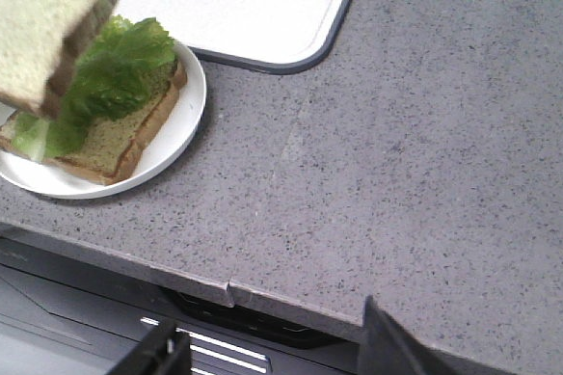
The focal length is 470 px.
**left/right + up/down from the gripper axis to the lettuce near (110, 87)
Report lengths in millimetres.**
left by 122 mm and up by 38 mm

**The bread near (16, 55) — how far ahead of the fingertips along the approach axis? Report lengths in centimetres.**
24.3 cm

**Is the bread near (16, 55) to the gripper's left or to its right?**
left

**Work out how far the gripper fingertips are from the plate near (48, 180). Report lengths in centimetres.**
30.7 cm

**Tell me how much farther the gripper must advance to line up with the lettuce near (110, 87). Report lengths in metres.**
0.280 m

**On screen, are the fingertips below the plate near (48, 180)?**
yes

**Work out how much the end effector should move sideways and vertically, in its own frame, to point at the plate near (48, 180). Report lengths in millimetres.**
left by 169 mm and down by 29 mm

